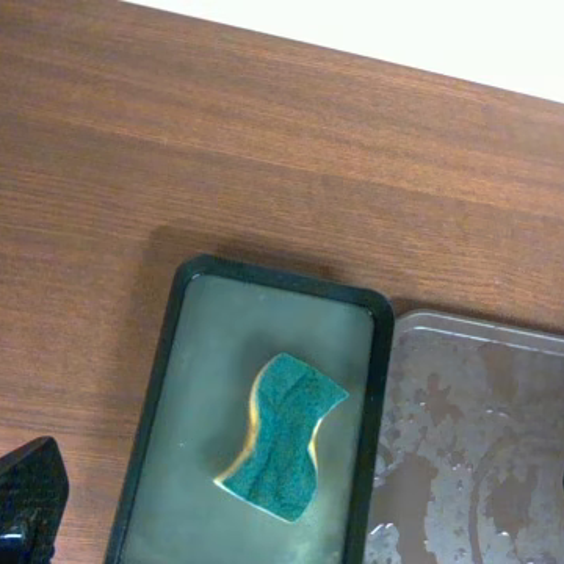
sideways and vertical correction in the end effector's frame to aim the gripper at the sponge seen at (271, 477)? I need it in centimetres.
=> left: 3.6 centimetres and down: 23.3 centimetres
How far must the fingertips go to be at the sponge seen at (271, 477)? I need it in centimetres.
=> 31.8 centimetres
